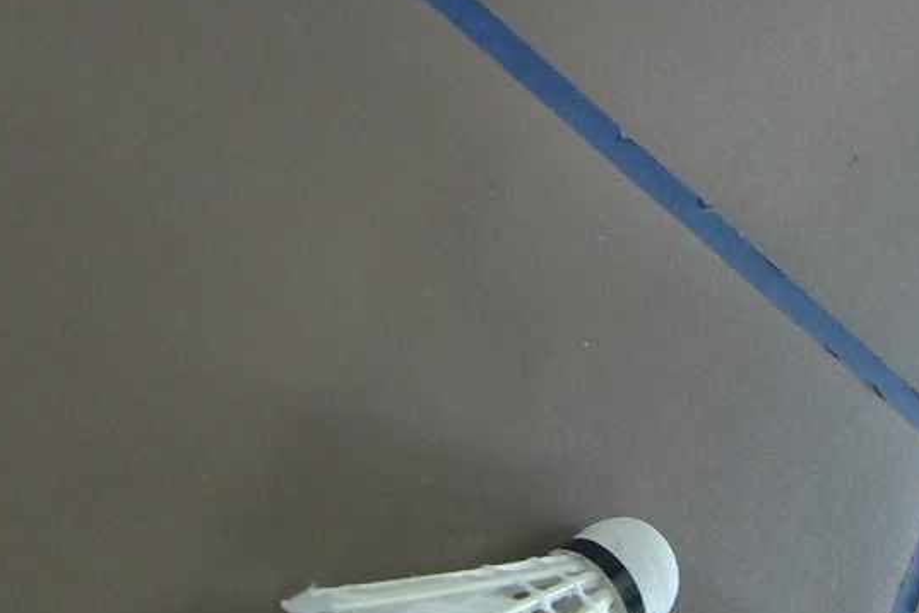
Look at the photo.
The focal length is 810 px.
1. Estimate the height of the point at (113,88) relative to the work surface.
Its height is 0.0 cm.
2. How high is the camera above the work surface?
It's 18.7 cm up.
